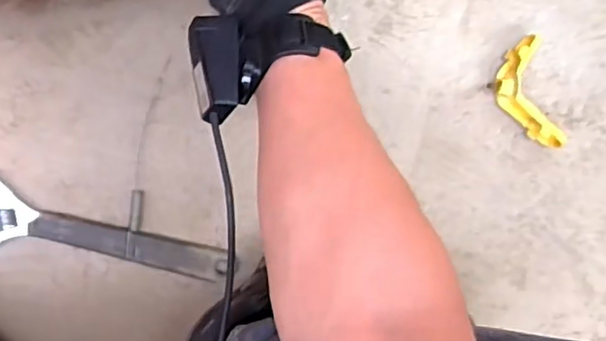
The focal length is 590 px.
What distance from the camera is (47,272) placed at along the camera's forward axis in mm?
578

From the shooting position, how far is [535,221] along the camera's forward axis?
2.228 feet

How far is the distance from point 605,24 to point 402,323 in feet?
1.79

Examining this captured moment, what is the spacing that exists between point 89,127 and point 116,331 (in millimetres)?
216

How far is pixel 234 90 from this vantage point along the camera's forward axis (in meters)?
0.39

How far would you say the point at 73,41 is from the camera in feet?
1.89

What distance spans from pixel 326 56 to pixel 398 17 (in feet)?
0.90

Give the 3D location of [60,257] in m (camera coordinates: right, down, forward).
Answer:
(-0.247, 0.088, 0.580)

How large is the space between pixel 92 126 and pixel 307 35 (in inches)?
11.46

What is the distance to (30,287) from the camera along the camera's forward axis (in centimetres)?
57.5

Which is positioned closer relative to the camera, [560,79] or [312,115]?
[312,115]

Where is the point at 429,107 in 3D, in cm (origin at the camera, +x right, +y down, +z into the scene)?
(13.4, -6.6, 65.0)

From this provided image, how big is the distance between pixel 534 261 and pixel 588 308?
9.0 cm

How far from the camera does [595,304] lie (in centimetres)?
69.6

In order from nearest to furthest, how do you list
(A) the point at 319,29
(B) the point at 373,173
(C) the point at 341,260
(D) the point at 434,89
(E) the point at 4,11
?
(C) the point at 341,260, (B) the point at 373,173, (A) the point at 319,29, (E) the point at 4,11, (D) the point at 434,89

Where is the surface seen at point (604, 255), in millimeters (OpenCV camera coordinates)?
(338, 97, 697)

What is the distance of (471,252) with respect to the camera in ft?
2.19

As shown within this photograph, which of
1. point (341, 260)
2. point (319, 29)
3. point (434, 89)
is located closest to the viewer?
point (341, 260)

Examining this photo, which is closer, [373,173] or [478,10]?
[373,173]

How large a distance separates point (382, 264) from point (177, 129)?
36.3 cm

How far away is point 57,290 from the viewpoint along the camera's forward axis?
584mm

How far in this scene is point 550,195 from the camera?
678mm

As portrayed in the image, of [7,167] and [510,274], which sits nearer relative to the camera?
[7,167]
